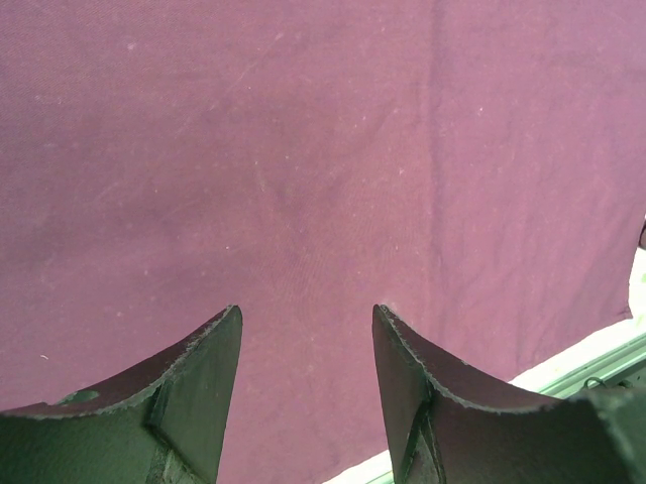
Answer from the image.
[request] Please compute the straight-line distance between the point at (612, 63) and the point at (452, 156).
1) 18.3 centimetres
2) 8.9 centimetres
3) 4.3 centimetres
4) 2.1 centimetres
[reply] 1
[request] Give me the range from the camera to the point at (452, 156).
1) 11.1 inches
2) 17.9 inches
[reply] 1
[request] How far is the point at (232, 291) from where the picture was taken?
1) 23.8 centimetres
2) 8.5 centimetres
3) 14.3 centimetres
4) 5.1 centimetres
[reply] 1
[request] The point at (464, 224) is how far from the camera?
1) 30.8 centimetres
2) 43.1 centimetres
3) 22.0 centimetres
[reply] 1
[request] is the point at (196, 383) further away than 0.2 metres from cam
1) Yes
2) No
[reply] 2
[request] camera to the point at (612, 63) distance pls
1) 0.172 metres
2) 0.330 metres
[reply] 2
